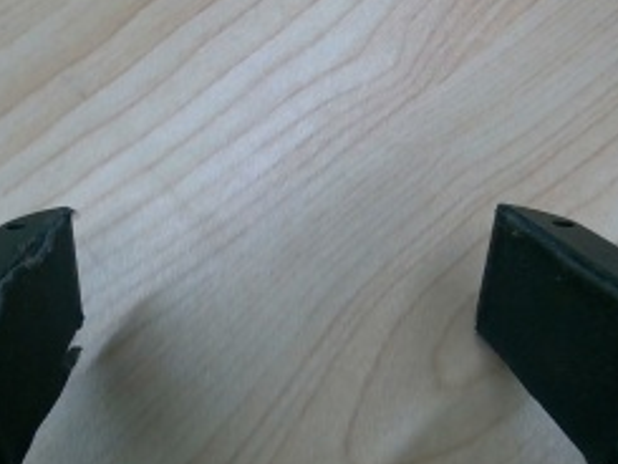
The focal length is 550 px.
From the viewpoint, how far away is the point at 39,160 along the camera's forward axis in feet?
0.396

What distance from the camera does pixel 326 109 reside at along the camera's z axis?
12.7 centimetres

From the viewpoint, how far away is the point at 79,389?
99 millimetres

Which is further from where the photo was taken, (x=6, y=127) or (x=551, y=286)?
(x=6, y=127)

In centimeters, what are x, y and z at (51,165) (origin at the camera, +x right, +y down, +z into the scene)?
(-5.9, -1.6, 12.0)

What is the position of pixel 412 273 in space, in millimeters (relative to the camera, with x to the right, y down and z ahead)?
(20, 8, 110)

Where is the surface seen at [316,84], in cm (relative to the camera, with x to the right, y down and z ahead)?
(0.1, -3.4, 13.0)

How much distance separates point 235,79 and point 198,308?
5.7 centimetres

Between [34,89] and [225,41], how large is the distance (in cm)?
4.9

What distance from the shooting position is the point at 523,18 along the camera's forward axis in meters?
0.138

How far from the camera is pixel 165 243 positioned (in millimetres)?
113

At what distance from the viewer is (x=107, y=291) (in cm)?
10.8

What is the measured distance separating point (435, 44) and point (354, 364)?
7.8cm

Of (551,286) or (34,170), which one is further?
(34,170)

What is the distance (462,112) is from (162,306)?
0.254 ft

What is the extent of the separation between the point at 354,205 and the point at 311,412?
4.3 cm

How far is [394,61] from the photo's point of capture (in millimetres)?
132

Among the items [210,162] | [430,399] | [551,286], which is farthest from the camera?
[210,162]

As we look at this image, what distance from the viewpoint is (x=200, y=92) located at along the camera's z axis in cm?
12.9

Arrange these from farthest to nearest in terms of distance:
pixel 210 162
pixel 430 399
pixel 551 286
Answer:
1. pixel 210 162
2. pixel 430 399
3. pixel 551 286

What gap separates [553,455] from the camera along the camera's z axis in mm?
96

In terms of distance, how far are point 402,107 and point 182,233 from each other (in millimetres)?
56

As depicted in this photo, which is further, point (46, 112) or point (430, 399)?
point (46, 112)
